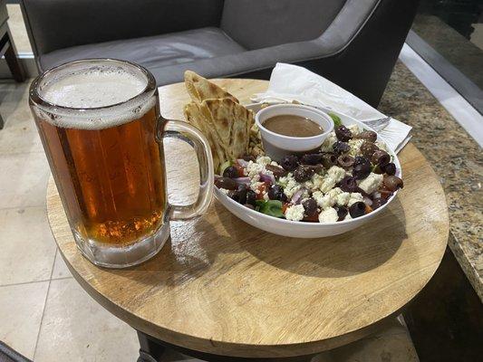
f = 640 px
true distance the white paper napkin seen at column 328, row 97 to the small white ramekin seen at column 290, row 142 (cm) = 22.2
the white paper napkin depth (cm) = 90.3
the white bowl seen at column 295, row 224 depth from viewpoint (cm) = 64.6
camera range to the flatbread wedge seen at column 207, row 131 (cm) = 71.6
which farther the point at column 450, row 287 or the small white ramekin = point at column 450, row 287
the point at column 123, row 217 depth estimate (cm) = 62.8
depth reading for the point at column 117, row 148 (cm) = 58.4
